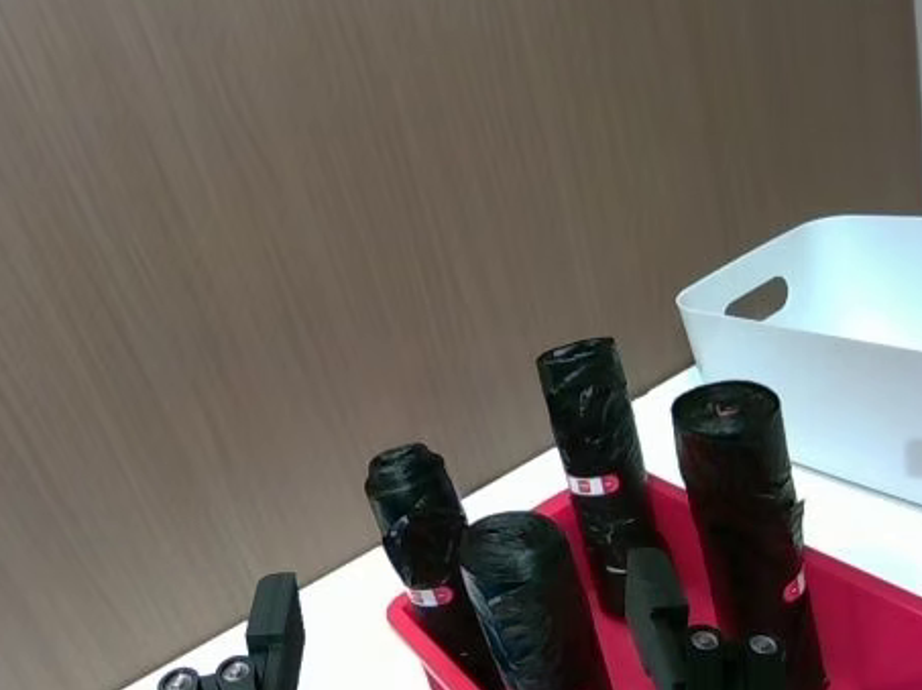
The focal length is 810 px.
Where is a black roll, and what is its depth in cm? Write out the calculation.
Pixel: (733, 448)
Endpoints: (705, 557), (800, 536)
Span in the image = sqrt((800 - 705)^2 + (557 - 536)^2) = 97 px
True span: about 4.2 cm
Distance from the camera = focal length * true span / span in the image = 810 * 4.2 / 97 = 35.1 cm
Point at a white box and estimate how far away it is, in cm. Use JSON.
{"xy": [882, 355], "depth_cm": 45.2}
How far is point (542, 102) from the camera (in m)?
0.623
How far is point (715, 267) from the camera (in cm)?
73.6
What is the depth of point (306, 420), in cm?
58.3
